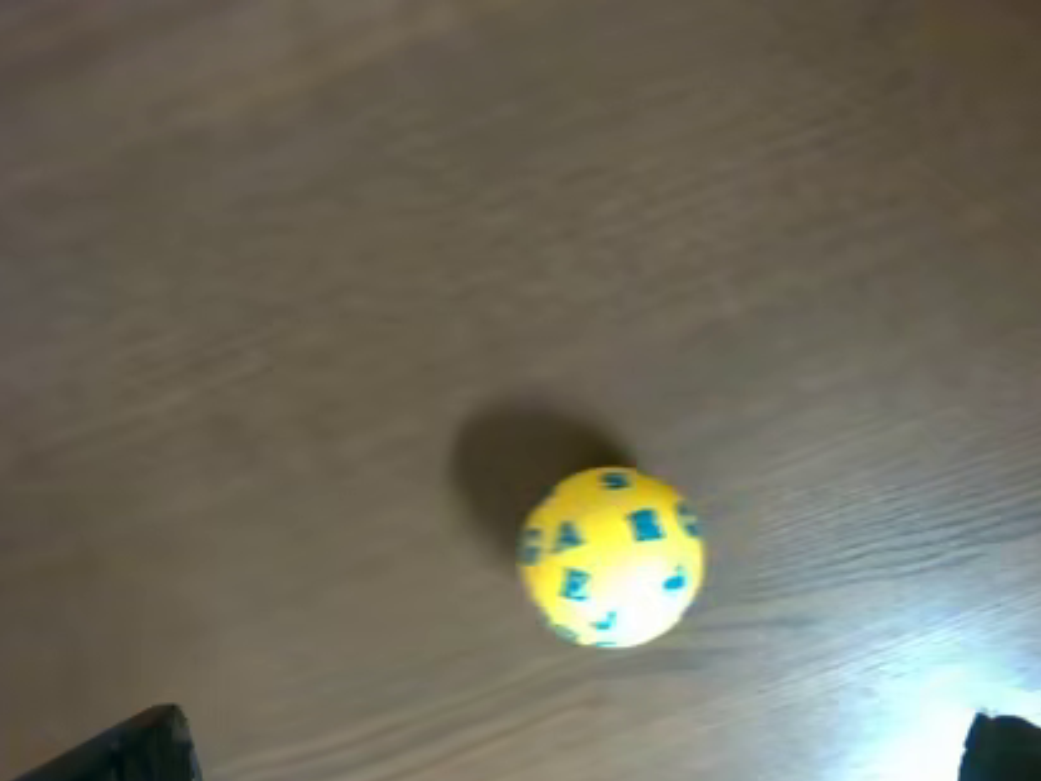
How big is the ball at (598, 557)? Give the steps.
Physical size ≈ 6.5 cm
Endpoints: (519, 557), (703, 557)
Size in pixels = 703 - 519 = 184 px
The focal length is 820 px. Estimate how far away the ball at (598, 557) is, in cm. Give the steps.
Depth = focal length × physical size / size in pixels = 820 × 6.5 / 184 = 29.0 cm
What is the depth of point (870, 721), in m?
0.352
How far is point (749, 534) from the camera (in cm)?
34.1
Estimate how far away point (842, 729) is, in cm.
35.1
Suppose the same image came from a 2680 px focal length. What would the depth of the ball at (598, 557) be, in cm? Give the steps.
Depth = focal length × physical size / size in pixels = 2680 × 6.5 / 184 = 94.7 cm
